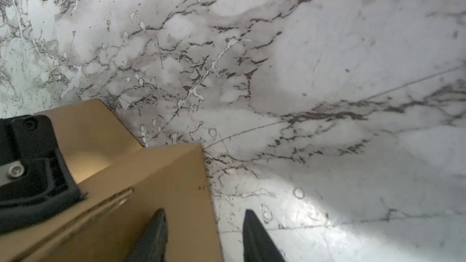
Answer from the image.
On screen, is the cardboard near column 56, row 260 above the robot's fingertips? no
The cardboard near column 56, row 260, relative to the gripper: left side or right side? left
